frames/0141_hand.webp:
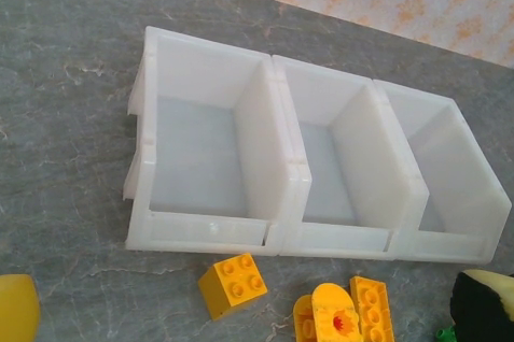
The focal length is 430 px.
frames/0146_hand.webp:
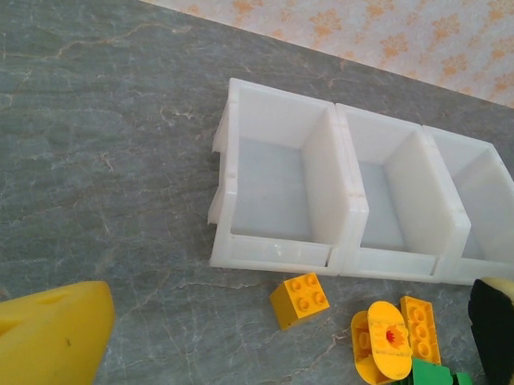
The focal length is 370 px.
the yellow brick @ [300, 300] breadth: 46 mm
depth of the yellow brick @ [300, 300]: 297 mm
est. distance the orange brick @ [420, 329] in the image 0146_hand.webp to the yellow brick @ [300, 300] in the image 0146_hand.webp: 143 mm
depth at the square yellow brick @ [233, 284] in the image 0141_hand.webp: 297 mm
